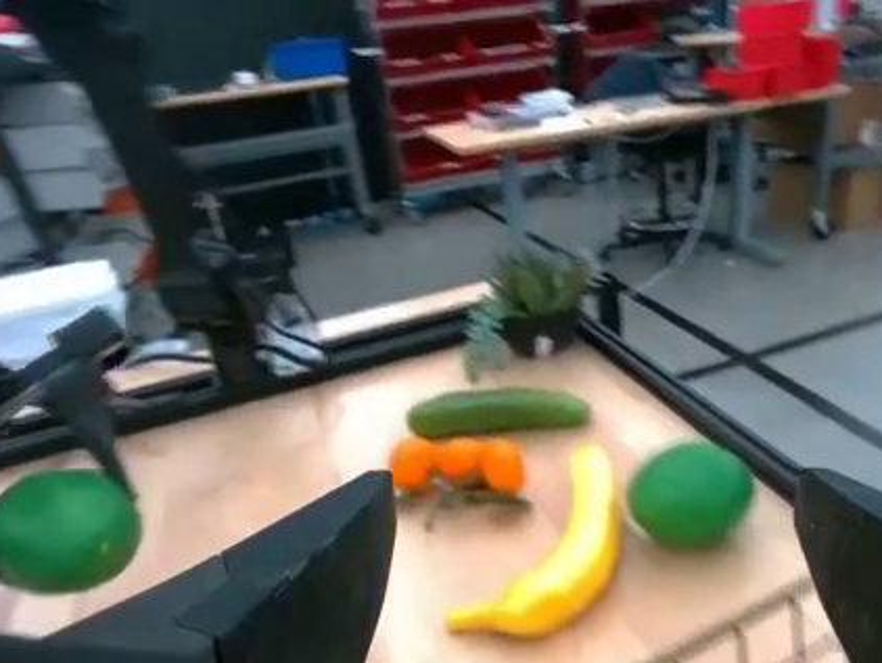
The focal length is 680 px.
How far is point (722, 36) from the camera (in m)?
3.379
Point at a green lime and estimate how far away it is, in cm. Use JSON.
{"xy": [63, 521], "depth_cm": 33.3}
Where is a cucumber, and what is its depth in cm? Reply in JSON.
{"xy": [511, 408], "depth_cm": 59.9}
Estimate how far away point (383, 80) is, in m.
4.022
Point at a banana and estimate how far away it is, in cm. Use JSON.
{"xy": [552, 592], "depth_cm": 40.3}
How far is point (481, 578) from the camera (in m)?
0.457
